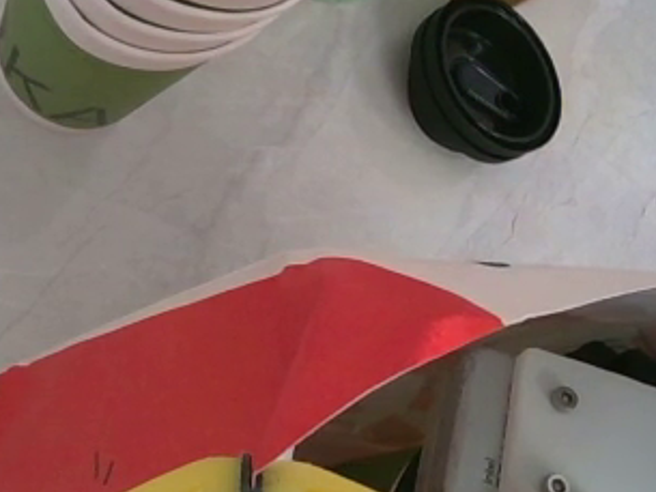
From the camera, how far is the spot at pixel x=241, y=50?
0.402 m.
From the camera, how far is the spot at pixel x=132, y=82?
0.280 m.
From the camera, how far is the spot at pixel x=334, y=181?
0.416 m.
